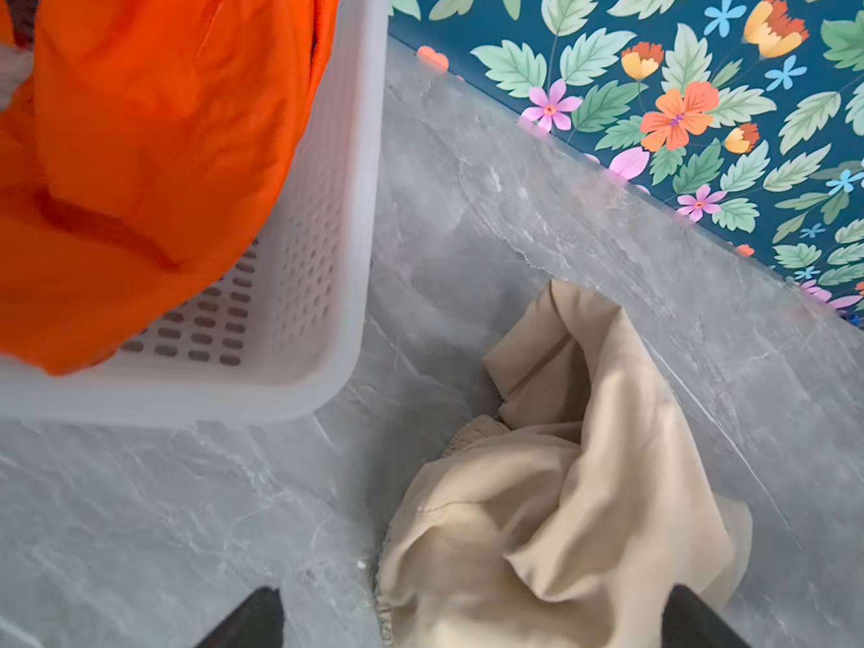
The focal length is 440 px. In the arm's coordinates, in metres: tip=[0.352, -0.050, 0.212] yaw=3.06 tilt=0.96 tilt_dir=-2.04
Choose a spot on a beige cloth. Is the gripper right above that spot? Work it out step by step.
Beige cloth: at (547, 532)
Where the gripper would land: (308, 579)
Offset right in the image ≈ 0.079 m
Offset up in the image ≈ 0.020 m
Image right, in the arm's axes = (cos(yaw), sin(yaw)) = (cos(3.06), sin(3.06)) = (-0.997, 0.082)
Image up, in the arm's axes = (-sin(yaw), cos(yaw)) = (-0.082, -0.997)
Move = offset right * image right + offset up * image up = 0.079 * (-0.997, 0.082) + 0.020 * (-0.082, -0.997) = (-0.080, -0.013) m
Goal = tip + move = (0.352, -0.050) + (-0.080, -0.013) = (0.272, -0.063) m
Length of the move = sqrt((-0.080)^2 + (-0.013)^2) = 0.081 m
Lined up (within 0.02 m)? 0.081 >= 0.02, so no
